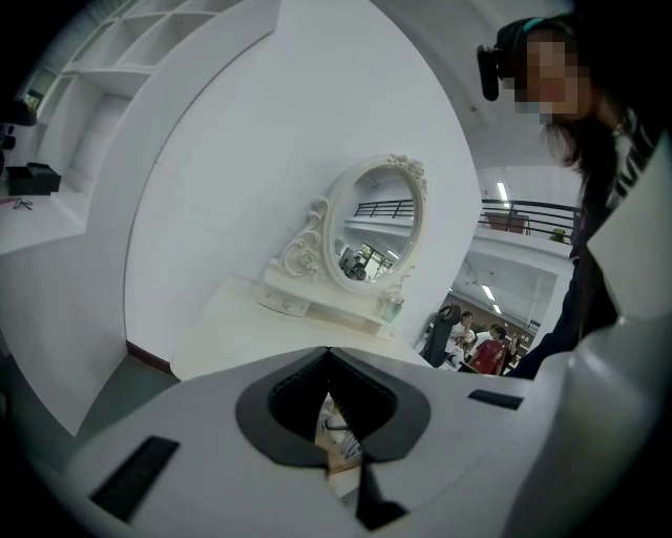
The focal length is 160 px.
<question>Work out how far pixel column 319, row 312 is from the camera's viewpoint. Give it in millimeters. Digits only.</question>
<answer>593</answer>
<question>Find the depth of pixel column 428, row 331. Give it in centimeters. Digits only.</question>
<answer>112.7</answer>
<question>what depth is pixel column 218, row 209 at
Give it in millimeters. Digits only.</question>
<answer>478</answer>
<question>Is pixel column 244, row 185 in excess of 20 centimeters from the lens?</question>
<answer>yes</answer>
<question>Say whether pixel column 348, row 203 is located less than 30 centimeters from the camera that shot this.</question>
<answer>no</answer>
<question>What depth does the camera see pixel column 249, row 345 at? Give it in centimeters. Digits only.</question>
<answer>30.3</answer>
